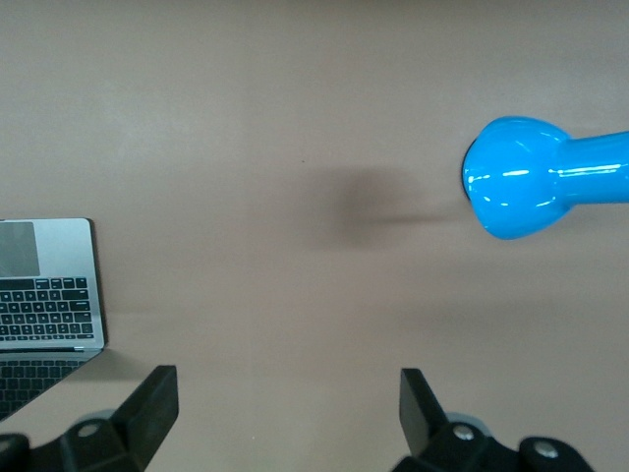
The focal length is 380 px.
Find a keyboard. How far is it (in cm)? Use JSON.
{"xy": [40, 309], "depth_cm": 59.5}
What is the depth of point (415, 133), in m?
0.570
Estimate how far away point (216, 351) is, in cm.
61.8
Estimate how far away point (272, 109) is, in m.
0.562
